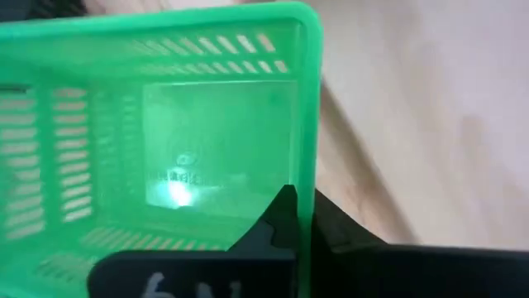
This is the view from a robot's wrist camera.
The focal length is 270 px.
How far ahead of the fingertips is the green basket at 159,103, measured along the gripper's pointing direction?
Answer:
Close to 9.7 cm.
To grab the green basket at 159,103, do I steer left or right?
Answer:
Left for the green basket at 159,103.
